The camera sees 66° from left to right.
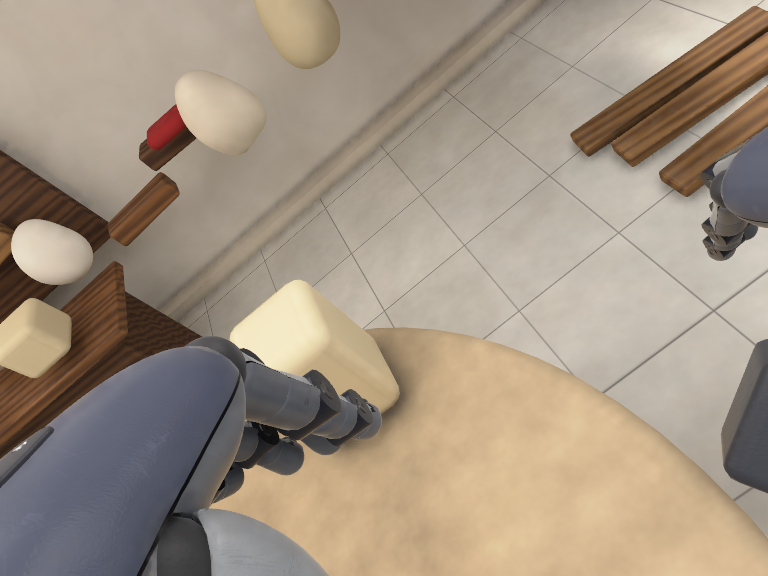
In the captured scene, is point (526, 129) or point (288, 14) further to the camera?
point (526, 129)

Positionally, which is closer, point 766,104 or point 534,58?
point 766,104

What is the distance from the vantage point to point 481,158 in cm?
243.3

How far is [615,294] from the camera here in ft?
5.877

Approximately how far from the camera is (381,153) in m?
2.844

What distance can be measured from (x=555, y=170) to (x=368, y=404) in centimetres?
211.6

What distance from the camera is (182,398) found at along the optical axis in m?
0.111

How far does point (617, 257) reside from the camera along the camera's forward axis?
6.075ft

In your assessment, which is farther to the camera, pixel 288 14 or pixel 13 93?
pixel 13 93

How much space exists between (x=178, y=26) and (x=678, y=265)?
203.6 cm

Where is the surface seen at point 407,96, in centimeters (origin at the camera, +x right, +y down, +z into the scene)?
(11.3, -92.3, 284.2)

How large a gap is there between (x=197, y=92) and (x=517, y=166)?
1199mm

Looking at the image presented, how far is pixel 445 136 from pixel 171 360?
2.629 meters

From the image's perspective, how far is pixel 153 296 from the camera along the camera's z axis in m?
3.054

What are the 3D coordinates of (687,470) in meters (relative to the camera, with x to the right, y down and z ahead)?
(0.396, 0.238, 0.769)

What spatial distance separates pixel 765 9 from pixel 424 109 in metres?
1.381

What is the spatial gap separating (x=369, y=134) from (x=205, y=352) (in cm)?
282.9

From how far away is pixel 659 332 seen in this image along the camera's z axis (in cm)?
165.8

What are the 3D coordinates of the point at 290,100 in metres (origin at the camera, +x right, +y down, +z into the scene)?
(-0.427, -0.856, 2.689)

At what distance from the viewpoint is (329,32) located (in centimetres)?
203.6

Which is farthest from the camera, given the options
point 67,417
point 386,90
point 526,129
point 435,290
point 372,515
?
point 386,90

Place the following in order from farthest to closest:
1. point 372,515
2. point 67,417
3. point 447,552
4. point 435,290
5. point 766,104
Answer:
point 435,290 → point 766,104 → point 372,515 → point 447,552 → point 67,417

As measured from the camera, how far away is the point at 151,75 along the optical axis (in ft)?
7.921
